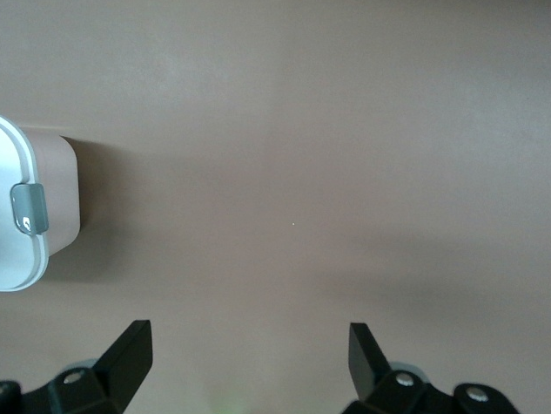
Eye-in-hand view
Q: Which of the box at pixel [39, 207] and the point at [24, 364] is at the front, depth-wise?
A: The box at pixel [39, 207].
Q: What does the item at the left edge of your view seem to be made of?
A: It seems to be made of plastic.
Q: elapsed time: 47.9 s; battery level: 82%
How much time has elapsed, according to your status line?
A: The elapsed time is 47.9 s.
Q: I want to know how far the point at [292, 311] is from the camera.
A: Approx. 23.6 in.
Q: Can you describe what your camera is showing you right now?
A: I see a mostly bare, plain surface with a rounded container partly cut off at the left edge, its lid held by a clip. Two dark gripper fingers reach in from the bottom corners, and soft shadows fall across the surface.
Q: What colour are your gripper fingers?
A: My gripper fingers are black.
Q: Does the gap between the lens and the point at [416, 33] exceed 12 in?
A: Yep.
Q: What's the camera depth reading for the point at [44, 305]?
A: Approx. 24.7 in.
